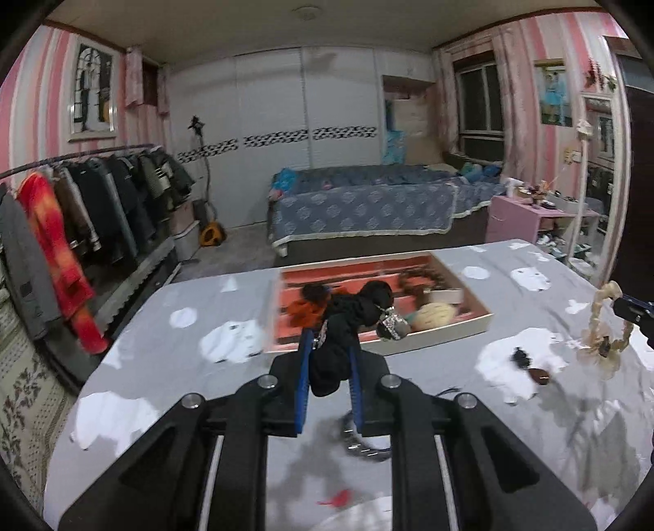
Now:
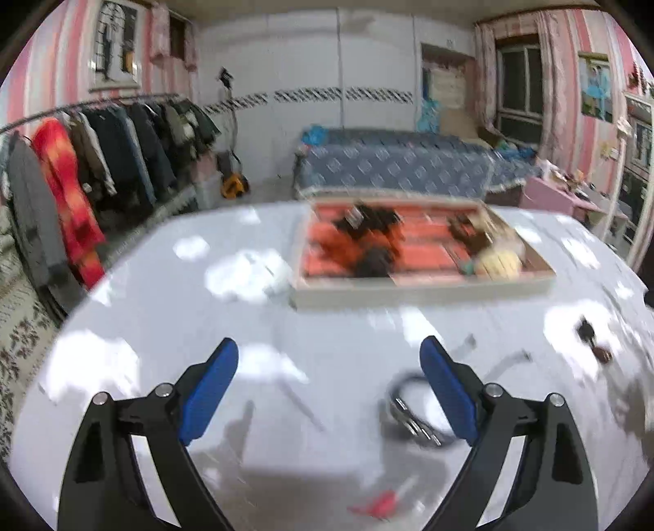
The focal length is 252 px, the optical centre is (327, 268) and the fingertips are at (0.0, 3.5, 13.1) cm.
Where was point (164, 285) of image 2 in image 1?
[165, 351]
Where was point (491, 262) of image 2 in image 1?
[426, 316]
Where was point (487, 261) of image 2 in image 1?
[423, 316]
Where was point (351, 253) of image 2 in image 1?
[315, 318]
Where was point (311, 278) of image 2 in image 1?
[281, 343]
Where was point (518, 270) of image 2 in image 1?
[450, 320]
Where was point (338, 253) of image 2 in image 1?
[303, 319]
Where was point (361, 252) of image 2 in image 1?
[322, 317]
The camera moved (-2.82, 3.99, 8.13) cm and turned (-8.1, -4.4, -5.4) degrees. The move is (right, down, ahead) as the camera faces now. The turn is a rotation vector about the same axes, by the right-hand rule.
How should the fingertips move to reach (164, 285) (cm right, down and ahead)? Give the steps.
Same point in image 1: (165, 351)
Lens distortion: too large to triangulate
Depth ≈ 28.7 cm
Right of the camera ≈ -21.9 cm
Down from the camera ≈ 2.3 cm
From the fingertips = (right, down, depth) − fingertips = (-21.9, 2.3, 28.7) − (0.0, 3.5, 13.1) = (-21.9, -1.2, 15.6) cm
Between the fingers? no
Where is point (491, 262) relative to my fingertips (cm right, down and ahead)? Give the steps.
Same point in image 1: (426, 316)
Lens distortion: too large to triangulate
Depth ≈ 24.2 cm
Right of the camera ≈ 18.6 cm
Down from the camera ≈ -0.6 cm
From the fingertips = (right, down, depth) − fingertips = (18.6, -0.6, 24.2) − (0.0, 3.5, 13.1) = (18.6, -4.1, 11.1) cm
Between the fingers? no
